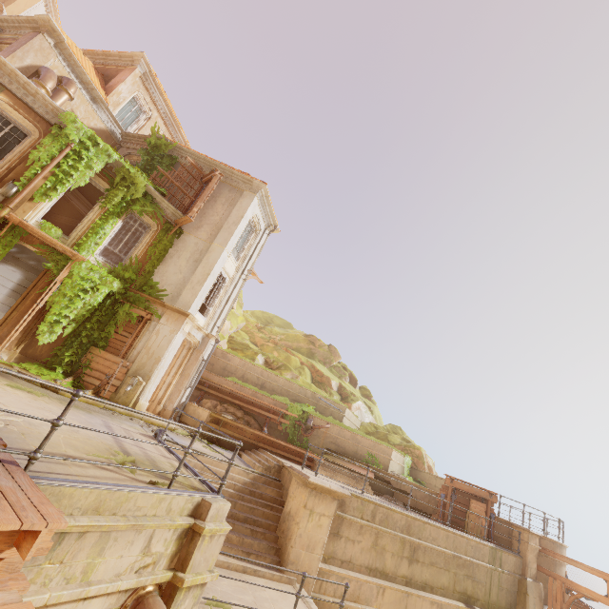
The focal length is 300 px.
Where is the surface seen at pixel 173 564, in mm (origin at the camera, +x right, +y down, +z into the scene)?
(-2068, 4113, 4812)

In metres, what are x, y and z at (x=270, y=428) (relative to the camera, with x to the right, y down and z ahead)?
(-1.95, 7.16, 17.56)

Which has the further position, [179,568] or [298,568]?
[298,568]

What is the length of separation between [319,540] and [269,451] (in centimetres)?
613

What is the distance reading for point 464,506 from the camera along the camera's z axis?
14742 mm

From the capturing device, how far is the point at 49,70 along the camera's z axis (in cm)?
1320

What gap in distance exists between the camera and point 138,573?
4.32m

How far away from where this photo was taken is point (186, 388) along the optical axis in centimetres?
1537

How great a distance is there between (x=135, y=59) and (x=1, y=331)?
53.6ft

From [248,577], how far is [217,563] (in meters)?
0.89

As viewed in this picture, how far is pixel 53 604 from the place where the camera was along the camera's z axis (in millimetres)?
3486

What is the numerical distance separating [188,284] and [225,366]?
649 centimetres

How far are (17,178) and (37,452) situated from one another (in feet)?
40.3

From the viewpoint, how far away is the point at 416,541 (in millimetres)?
10812

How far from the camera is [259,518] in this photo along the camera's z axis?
9.45 m

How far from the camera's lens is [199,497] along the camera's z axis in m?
5.28

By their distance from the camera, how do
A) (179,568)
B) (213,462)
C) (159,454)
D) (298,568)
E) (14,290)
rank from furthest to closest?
(14,290) → (213,462) → (298,568) → (159,454) → (179,568)

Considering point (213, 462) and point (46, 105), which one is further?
point (46, 105)

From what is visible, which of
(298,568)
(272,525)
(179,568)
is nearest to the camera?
(179,568)

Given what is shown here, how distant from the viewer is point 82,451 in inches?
203

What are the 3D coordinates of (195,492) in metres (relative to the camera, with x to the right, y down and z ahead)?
(-1.89, 3.27, 5.29)

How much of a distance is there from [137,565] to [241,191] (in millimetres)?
16438

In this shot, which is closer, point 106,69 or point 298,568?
point 298,568
